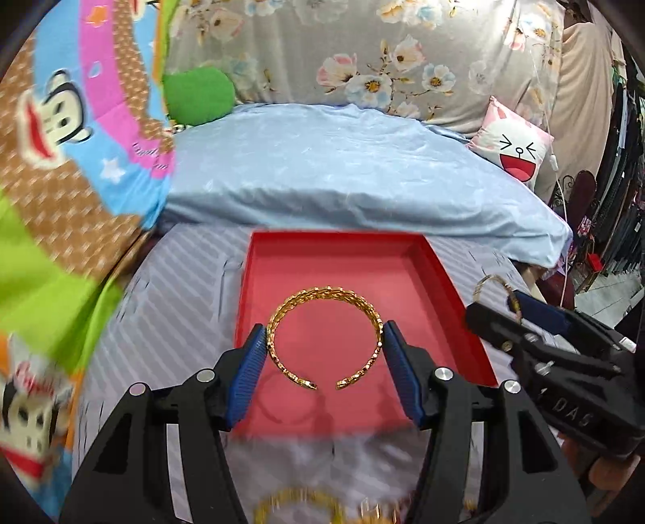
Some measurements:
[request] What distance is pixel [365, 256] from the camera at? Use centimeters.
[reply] It's roughly 35.7 cm from the lens.
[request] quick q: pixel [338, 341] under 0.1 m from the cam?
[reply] no
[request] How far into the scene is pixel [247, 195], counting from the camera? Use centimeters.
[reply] 42.1 cm, roughly.
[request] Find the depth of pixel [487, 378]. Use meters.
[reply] Somewhere near 0.189 m.
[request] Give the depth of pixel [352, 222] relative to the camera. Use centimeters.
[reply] 47.0 cm from the camera.
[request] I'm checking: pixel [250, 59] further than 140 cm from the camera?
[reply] no
